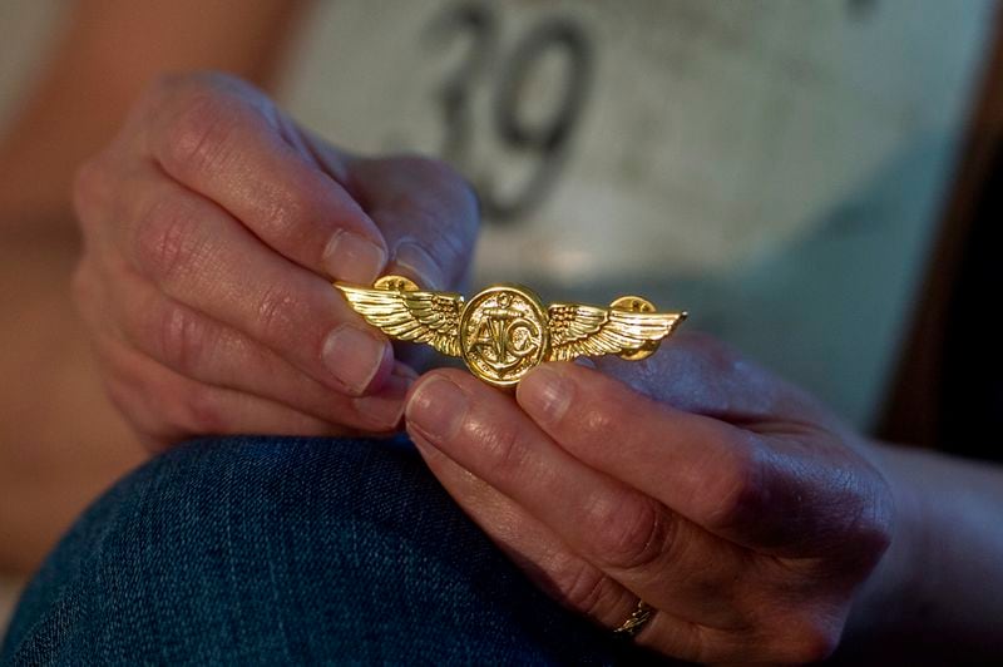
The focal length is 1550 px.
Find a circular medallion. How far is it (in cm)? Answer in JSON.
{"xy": [503, 334], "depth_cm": 30.8}
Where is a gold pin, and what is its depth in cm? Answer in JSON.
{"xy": [509, 326], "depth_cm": 30.9}
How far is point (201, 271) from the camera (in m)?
0.326
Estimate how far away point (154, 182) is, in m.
0.340
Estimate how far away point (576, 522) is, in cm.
29.5
